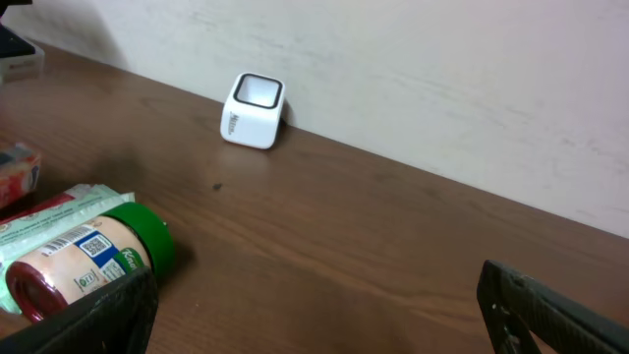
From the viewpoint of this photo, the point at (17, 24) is twenty-six inches away.
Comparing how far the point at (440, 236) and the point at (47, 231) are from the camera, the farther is the point at (440, 236).
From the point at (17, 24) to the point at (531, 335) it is thirty-seven inches.
